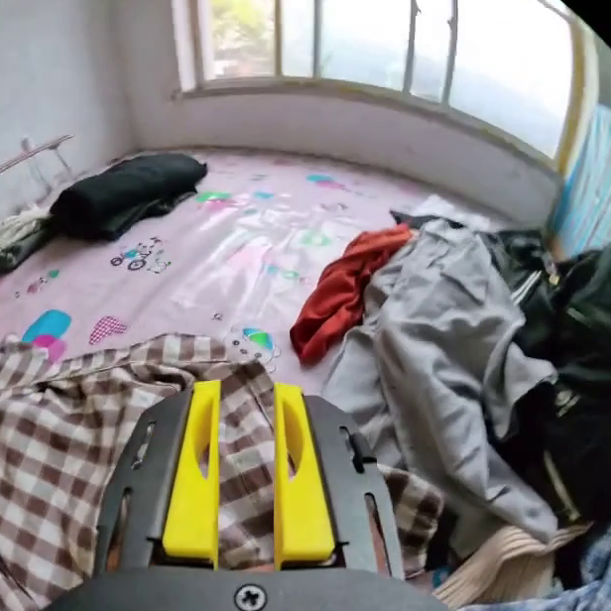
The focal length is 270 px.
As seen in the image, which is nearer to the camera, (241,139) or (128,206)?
(128,206)

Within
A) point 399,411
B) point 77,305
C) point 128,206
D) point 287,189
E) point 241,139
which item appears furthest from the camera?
point 241,139

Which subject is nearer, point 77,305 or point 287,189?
point 77,305

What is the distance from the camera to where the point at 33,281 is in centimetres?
54.6

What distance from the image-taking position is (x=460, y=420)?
0.993 feet

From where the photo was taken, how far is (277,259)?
666mm

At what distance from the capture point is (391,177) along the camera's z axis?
144.9cm

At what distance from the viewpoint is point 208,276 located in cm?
58.9

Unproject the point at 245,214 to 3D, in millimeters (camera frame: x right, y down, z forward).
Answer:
(-175, -289, 851)

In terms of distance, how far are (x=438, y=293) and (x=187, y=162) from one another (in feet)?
3.239

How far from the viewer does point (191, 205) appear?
89.1 centimetres

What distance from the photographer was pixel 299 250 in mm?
710

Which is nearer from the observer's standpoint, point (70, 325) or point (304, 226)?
point (70, 325)

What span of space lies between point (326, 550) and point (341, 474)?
0.024 m

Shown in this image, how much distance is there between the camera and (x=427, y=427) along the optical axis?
32.2 centimetres

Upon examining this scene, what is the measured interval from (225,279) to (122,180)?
0.544 m

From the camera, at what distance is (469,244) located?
50.8cm

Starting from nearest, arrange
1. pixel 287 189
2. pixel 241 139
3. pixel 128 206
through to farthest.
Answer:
pixel 128 206, pixel 287 189, pixel 241 139

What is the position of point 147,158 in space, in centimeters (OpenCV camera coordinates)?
(-57.6, -63.0, 93.7)

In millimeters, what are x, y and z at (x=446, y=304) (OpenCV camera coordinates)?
(220, -12, 417)

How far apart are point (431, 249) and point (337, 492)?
543mm

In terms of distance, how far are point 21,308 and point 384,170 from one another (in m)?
1.720

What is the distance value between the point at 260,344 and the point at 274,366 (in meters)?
0.053
